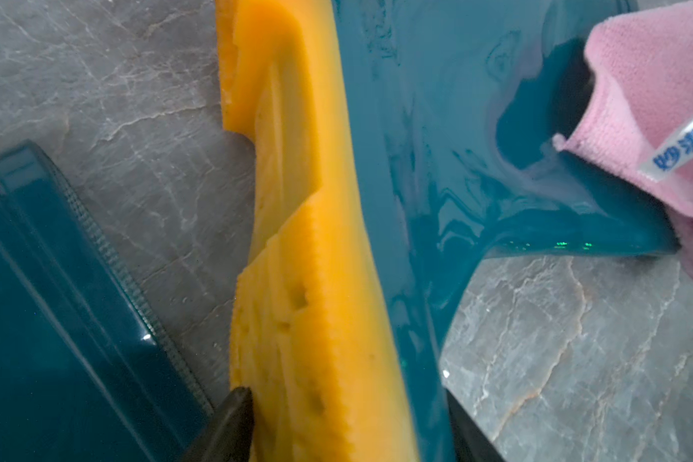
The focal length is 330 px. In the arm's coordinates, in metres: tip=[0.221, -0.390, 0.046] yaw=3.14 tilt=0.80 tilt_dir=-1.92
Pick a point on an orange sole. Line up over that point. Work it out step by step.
Orange sole: pixel (296, 216)
Where the gripper would land: (341, 398)
Error right in the image ≈ -0.020 m
Error up in the image ≈ 0.041 m
Image right, in the arm's axes = (cos(yaw), sin(yaw)) = (cos(3.14), sin(3.14)) = (-1.000, 0.002)
Image up, in the arm's axes = (-sin(yaw), cos(yaw)) = (-0.002, -1.000)
Move = error right × image right + error up × image up = -0.020 × (-1.000, 0.002) + 0.041 × (-0.002, -1.000) = (0.020, -0.041) m
Goal = tip + move = (0.221, -0.390) + (0.020, -0.041) = (0.241, -0.431) m
Distance to move = √(0.020² + (-0.041)²) = 0.046 m
Already lined up (within 0.02 m)? 0.046 ≥ 0.02, so no
